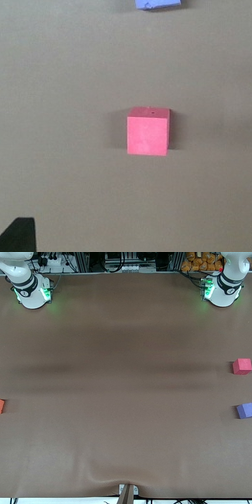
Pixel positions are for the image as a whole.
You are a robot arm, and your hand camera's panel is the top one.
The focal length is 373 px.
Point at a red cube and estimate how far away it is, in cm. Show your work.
Pixel: (146, 131)
Endpoints: (126, 131), (169, 131)
Span in the image = 169 - 126 = 43 px
Actual span: about 6.3 cm
Depth = focal length * actual span / span in the image = 373 * 6.3 / 43 = 54.6 cm
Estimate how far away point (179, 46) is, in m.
0.58
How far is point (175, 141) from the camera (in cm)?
62.0
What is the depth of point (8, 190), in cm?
65.6
